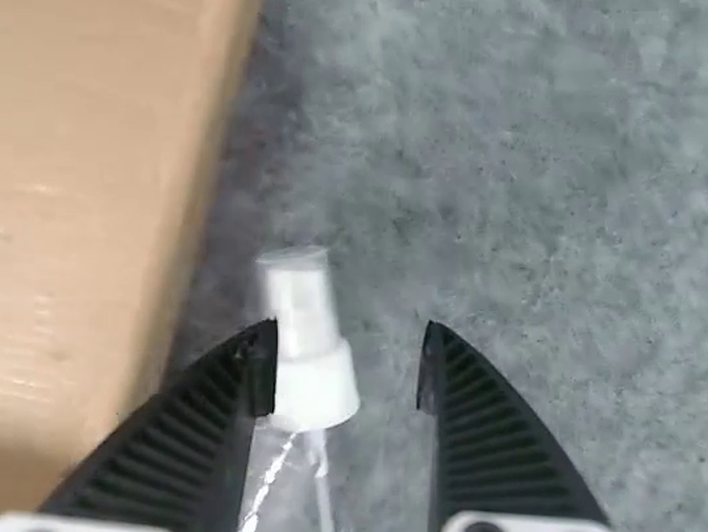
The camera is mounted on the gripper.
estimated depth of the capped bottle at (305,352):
0.146 meters
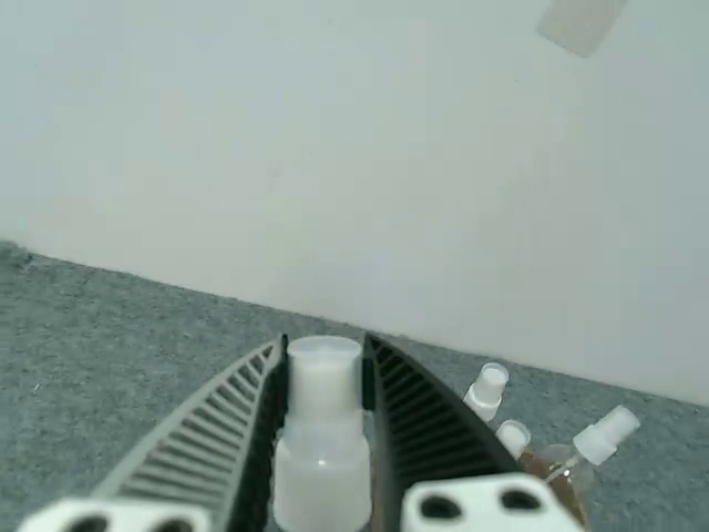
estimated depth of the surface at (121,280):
0.460 meters
